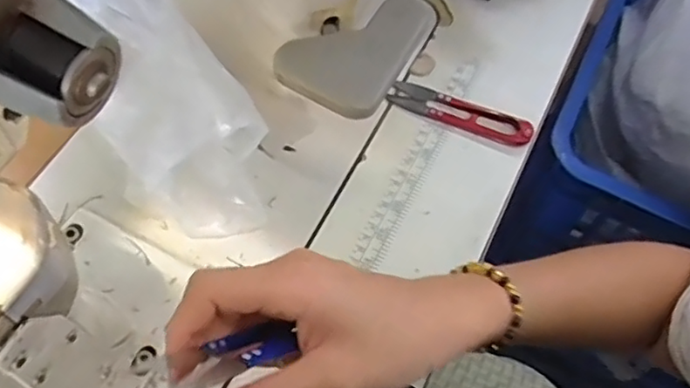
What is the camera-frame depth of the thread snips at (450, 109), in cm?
48.7
